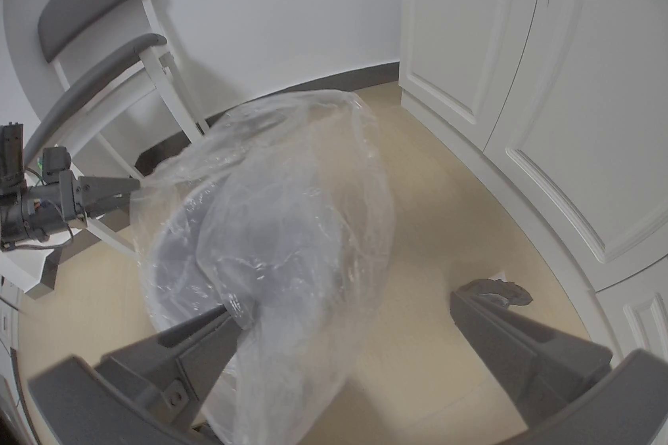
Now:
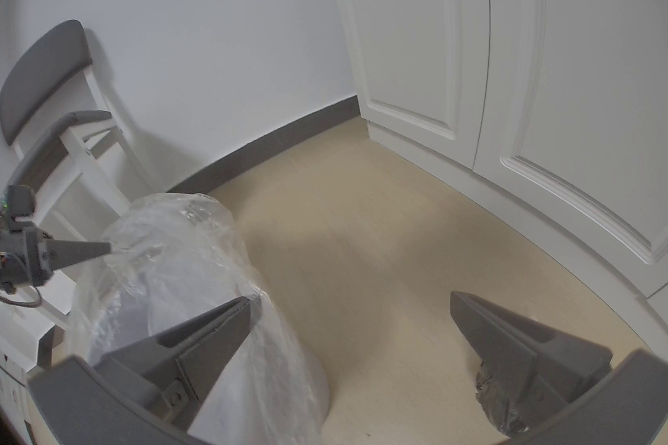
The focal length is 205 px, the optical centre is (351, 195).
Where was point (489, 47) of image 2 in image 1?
[519, 62]
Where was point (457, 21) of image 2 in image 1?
[501, 34]
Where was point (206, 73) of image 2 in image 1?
[264, 15]
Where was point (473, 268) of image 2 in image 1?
[465, 226]
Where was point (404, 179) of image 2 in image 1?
[425, 146]
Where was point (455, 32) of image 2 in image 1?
[497, 42]
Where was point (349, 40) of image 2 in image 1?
[404, 16]
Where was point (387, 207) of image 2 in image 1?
[407, 165]
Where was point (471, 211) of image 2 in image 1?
[473, 185]
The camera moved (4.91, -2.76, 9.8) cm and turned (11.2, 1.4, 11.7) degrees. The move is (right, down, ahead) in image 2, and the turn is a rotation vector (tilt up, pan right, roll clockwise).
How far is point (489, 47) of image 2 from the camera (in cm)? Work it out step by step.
Match in image 1: (519, 62)
Lens distortion: too large to triangulate
Estimated depth ≈ 21.4 cm
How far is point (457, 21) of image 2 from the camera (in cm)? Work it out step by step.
Match in image 1: (501, 34)
Lens distortion: too large to triangulate
Estimated depth ≈ 22.8 cm
